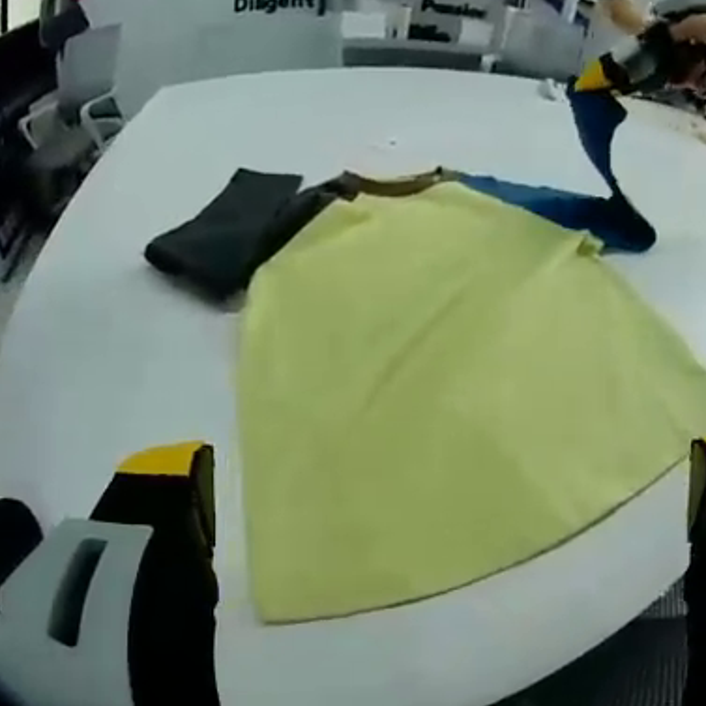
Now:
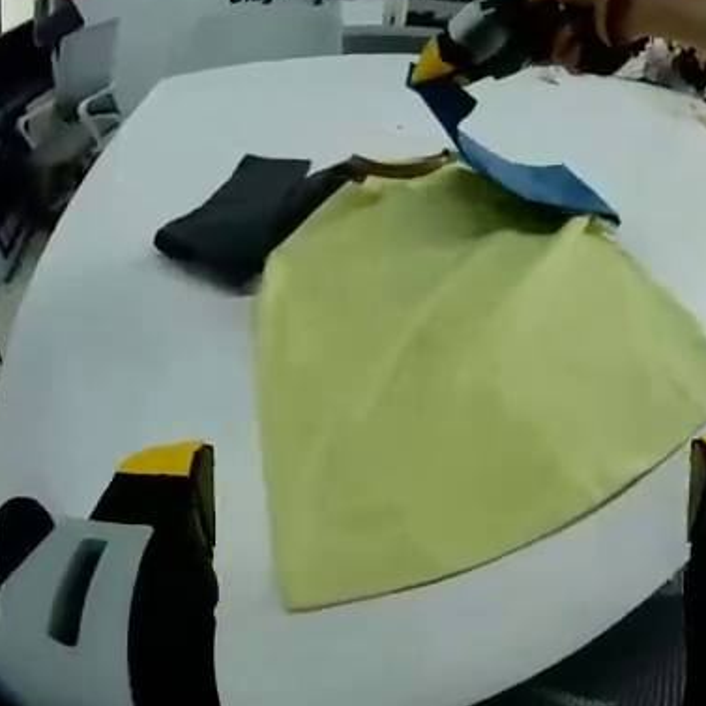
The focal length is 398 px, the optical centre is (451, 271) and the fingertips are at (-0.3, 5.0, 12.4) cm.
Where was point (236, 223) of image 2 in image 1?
[225, 238]
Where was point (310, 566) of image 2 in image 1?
[285, 582]
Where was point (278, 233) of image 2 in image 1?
[265, 249]
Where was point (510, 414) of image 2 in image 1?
[491, 438]
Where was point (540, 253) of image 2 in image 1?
[527, 275]
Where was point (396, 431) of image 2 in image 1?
[374, 452]
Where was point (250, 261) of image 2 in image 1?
[236, 277]
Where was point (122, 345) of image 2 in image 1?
[109, 355]
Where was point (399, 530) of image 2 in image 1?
[374, 549]
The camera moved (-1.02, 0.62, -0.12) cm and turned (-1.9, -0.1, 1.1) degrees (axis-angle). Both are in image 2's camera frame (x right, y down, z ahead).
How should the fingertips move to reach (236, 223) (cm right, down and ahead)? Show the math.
Same point in image 1: (225, 238)
Lens distortion: too large to triangulate
Depth ≈ 29.7 cm
Right of the camera ≈ -17.9 cm
Down from the camera ≈ -4.0 cm
From the fingertips = (right, down, depth) - fingertips = (-17.9, -4.0, 29.7) - (-0.3, 5.0, 12.4) = (-17.6, -9.0, 17.3) cm
Between the fingers? no
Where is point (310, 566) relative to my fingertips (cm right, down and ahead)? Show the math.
Same point in image 1: (285, 582)
Lens distortion: too large to triangulate
Depth ≈ 14.2 cm
Right of the camera ≈ -6.7 cm
Down from the camera ≈ 14.1 cm
From the fingertips = (right, down, depth) - fingertips = (-6.7, 14.1, 14.2) - (-0.3, 5.0, 12.4) = (-6.4, 9.1, 1.8) cm
Between the fingers? no
